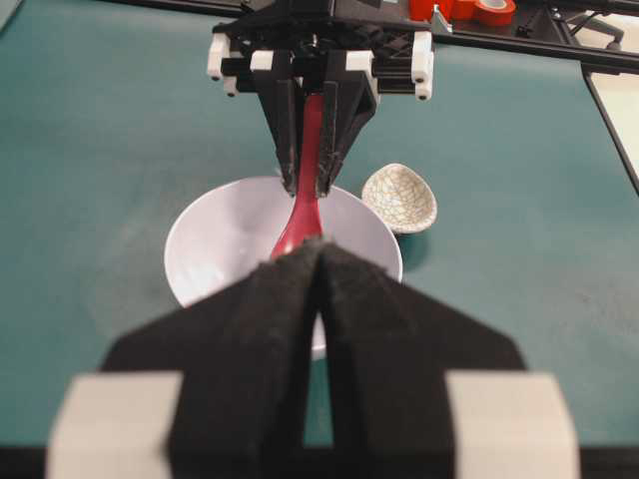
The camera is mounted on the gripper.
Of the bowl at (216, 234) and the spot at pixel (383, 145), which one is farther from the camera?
the spot at pixel (383, 145)
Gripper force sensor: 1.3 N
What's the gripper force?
The gripper force reads 1.3 N.
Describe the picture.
A black robot gripper holds a red spoon-like utensil over a white bowl on a green table, with another gripper blurred in the foreground.
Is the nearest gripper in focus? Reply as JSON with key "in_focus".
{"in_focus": false}
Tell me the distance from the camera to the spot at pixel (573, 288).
0.242 meters
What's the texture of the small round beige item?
Rough and speckled
